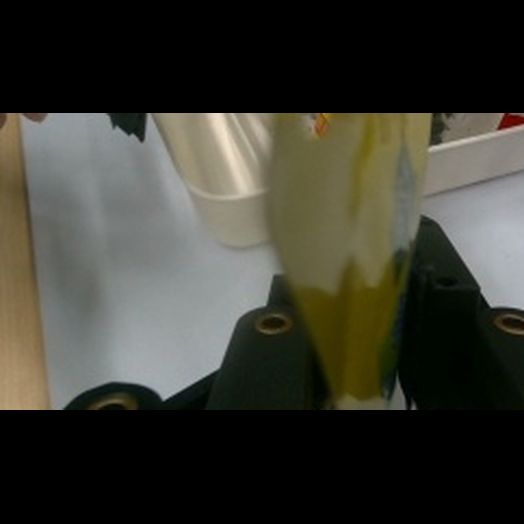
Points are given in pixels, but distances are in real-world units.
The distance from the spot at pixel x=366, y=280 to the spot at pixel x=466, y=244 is 7.7 inches.
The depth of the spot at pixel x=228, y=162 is 11.3 inches.
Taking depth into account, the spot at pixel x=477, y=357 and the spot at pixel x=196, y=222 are 8.5 inches apart.
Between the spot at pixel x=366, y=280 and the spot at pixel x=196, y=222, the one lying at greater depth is the spot at pixel x=196, y=222.
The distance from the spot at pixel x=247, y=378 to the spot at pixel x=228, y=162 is 9.4 inches.
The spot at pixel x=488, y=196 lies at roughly 10.4 inches from the camera.
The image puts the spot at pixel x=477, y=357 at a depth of 2.7 inches.
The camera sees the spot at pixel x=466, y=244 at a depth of 9.7 inches.
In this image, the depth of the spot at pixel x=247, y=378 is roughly 2.5 inches.
